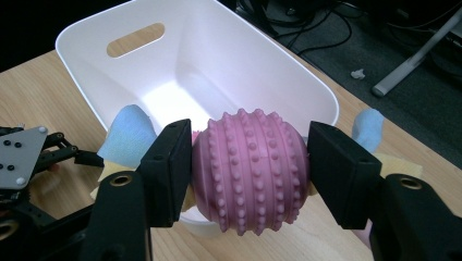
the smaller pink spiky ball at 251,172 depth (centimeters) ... 9
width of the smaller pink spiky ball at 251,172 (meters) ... 0.05
